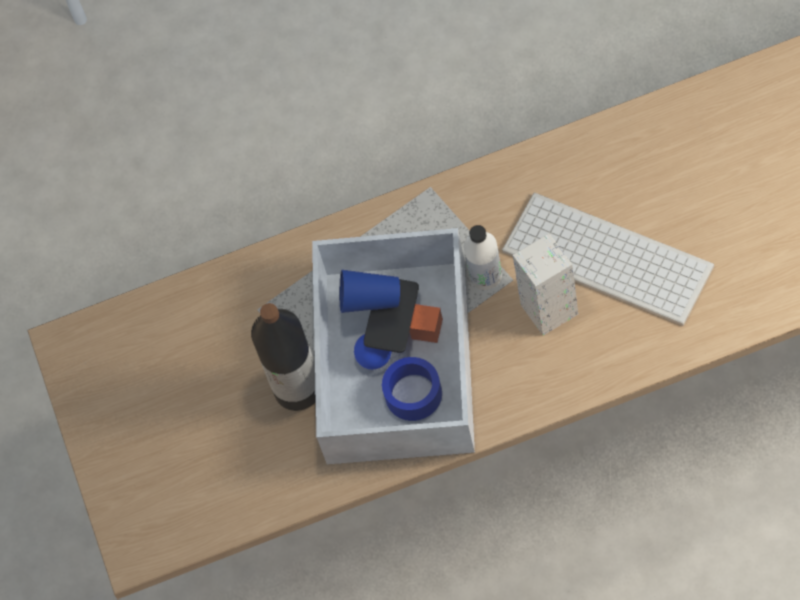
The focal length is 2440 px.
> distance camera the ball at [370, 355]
4.28 m
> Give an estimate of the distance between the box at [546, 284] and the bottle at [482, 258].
0.16 m
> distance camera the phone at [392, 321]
4.29 m
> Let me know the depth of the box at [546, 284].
4.17 m
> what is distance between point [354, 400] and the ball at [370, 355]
0.09 m
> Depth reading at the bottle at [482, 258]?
4.28 m
